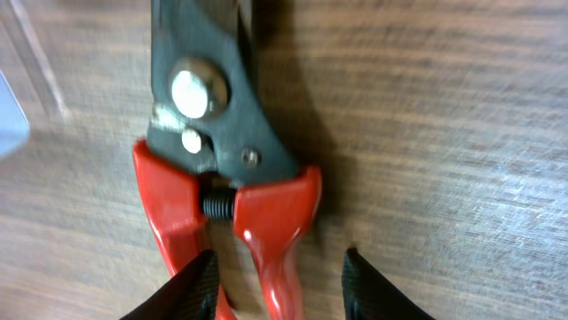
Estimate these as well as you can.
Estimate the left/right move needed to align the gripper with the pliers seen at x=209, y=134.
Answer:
Left: 1.7 centimeters.
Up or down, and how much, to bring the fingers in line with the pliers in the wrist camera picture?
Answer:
Up: 4.7 centimeters.
